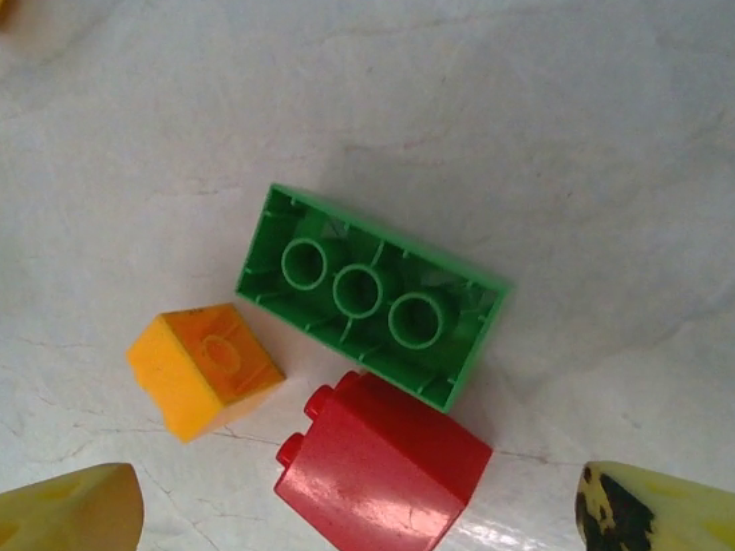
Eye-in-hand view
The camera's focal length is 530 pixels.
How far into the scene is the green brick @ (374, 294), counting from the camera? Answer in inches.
Roughly 5.4 inches

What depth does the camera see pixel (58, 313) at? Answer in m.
Roughly 0.200 meters

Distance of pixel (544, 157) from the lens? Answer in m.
Roughly 0.130 meters

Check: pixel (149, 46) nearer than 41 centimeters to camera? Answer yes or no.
Yes

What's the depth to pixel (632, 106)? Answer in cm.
Roughly 12.2 centimeters

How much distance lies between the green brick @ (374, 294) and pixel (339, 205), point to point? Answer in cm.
Roughly 3.0 centimeters

